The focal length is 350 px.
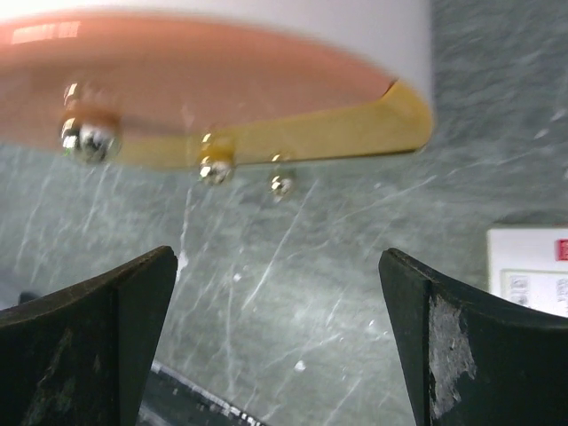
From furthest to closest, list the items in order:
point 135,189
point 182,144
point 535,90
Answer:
point 135,189 > point 535,90 > point 182,144

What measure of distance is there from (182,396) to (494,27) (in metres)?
0.47

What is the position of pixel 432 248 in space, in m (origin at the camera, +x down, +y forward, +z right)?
(0.030, 0.270, 0.110)

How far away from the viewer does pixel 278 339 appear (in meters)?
0.34

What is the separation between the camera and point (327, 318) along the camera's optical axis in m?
0.31

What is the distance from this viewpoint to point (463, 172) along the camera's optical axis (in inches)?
10.25

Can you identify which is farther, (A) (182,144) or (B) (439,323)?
(A) (182,144)

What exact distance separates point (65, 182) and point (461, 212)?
1.774 feet

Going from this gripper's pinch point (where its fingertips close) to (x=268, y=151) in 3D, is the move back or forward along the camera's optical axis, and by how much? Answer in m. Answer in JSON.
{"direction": "forward", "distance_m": 0.049}

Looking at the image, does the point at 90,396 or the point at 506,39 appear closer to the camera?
the point at 90,396

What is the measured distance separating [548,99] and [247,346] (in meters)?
0.33

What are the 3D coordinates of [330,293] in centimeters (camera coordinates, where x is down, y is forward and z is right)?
(7.4, 31.2, 3.6)

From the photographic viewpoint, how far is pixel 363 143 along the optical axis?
177 mm

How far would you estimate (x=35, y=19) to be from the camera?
95 mm

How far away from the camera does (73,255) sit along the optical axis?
20.23 inches

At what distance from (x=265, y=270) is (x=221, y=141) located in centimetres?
19.0

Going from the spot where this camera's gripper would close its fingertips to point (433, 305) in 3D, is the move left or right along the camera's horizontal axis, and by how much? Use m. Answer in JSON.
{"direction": "right", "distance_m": 0.042}

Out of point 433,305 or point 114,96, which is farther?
point 114,96

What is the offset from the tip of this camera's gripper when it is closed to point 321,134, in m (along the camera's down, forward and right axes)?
(-0.053, 0.017, 0.018)

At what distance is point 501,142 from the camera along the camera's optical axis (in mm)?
248

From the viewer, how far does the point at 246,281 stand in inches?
14.07

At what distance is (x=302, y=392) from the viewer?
0.33 m

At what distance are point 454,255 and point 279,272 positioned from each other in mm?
157

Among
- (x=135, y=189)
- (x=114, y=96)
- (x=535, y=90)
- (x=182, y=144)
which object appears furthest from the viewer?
(x=135, y=189)

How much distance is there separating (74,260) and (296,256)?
0.38m

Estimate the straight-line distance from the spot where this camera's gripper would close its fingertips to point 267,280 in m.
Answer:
0.20

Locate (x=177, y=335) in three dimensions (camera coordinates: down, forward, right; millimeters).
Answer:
(146, 405, -131)
